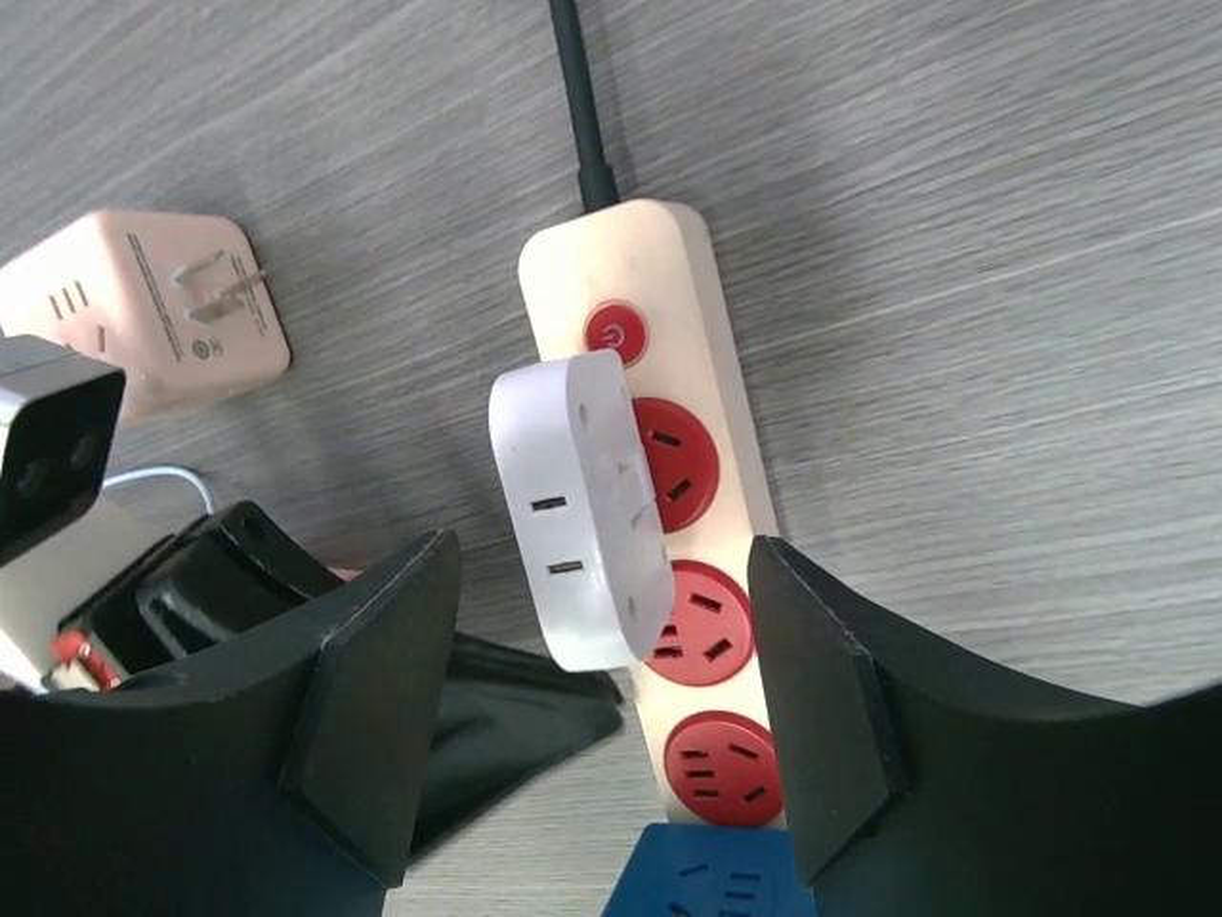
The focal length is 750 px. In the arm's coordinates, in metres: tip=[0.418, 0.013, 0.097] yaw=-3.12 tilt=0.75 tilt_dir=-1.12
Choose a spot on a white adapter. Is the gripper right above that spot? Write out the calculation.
White adapter: at (562, 425)
Where the gripper would land: (599, 547)
Offset right in the image ≈ -0.004 m
Offset up in the image ≈ 0.026 m
Image right, in the arm's axes = (cos(yaw), sin(yaw)) = (cos(-3.12), sin(-3.12)) = (-1.000, -0.022)
Image up, in the arm's axes = (-sin(yaw), cos(yaw)) = (0.022, -1.000)
Move = offset right × image right + offset up × image up = -0.004 × (-1.000, -0.022) + 0.026 × (0.022, -1.000) = (0.005, -0.026) m
New position = tip + move = (0.418, 0.013) + (0.005, -0.026) = (0.423, -0.013) m
Length of the move = √(0.005² + (-0.026)²) = 0.026 m
Lined up (within 0.02 m)? 0.026 ≥ 0.02, so no
